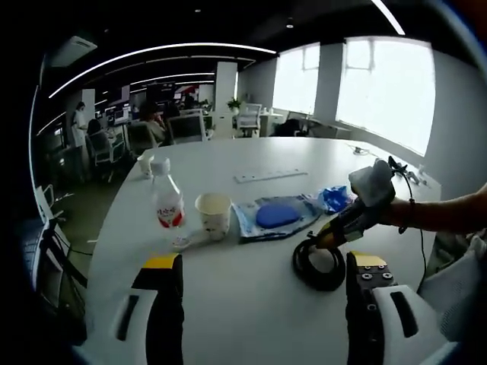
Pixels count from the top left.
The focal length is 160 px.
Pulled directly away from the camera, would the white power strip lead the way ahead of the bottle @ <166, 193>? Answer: yes
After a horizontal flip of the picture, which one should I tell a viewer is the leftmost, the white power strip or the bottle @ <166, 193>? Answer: the white power strip
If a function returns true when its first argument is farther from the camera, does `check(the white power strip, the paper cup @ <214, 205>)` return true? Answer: yes
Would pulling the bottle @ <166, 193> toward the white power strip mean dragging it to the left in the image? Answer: no
